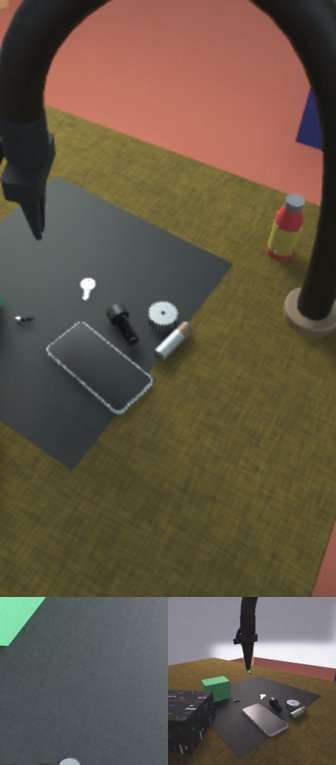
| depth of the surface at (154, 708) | 21.4 centimetres |
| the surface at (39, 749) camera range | 22.8 centimetres |
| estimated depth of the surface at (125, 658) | 20.9 centimetres |
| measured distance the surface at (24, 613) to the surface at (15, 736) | 12.2 centimetres |
